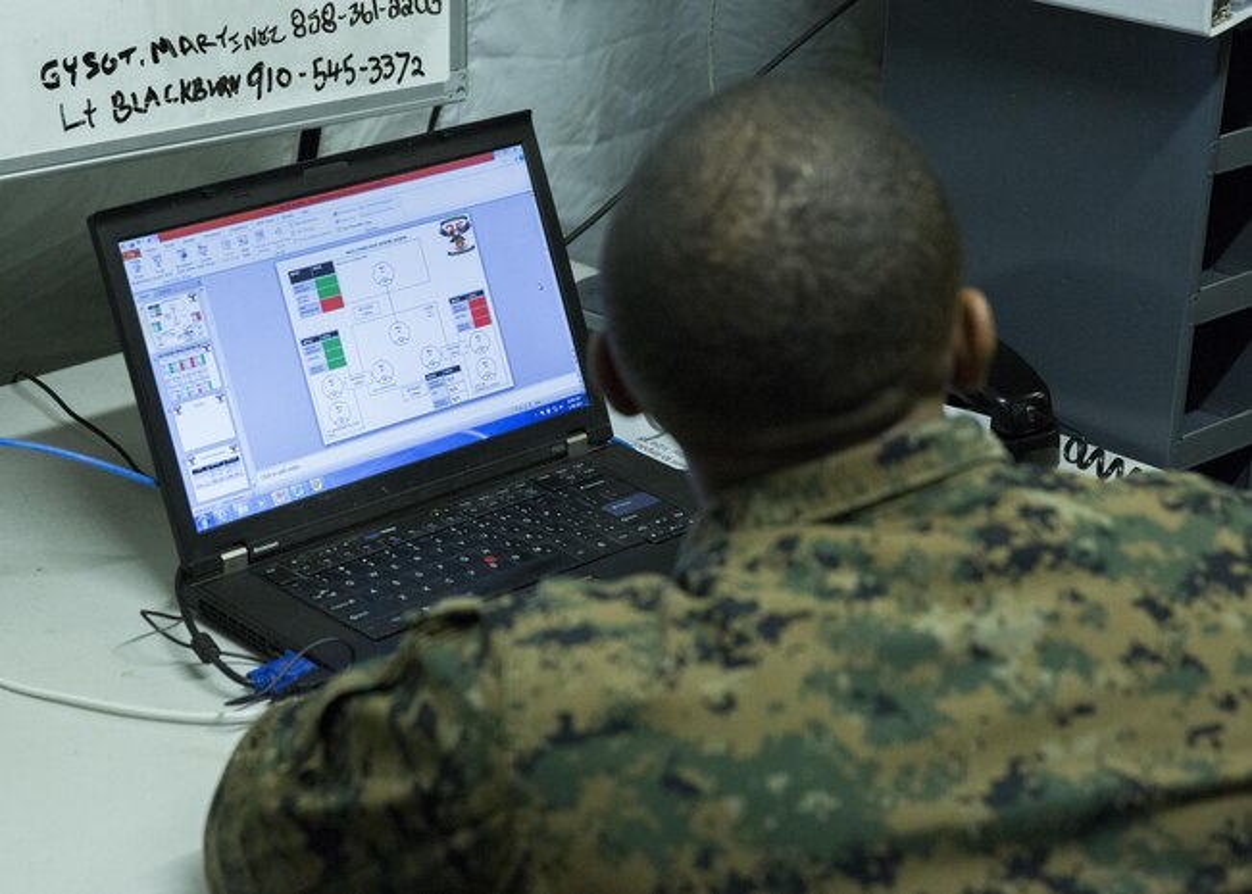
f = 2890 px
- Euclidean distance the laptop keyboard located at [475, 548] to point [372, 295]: 0.22 m
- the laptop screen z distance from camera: 2.18 m
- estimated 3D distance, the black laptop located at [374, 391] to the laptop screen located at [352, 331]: 0.05 m
